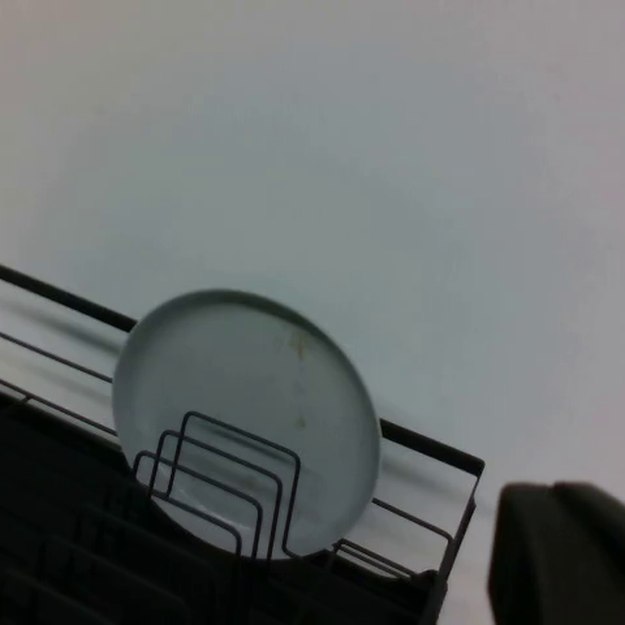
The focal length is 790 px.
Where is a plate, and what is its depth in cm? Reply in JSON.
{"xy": [232, 357], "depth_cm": 52.1}
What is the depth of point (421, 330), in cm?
55.7
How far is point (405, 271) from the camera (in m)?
0.543
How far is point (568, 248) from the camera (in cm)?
49.3
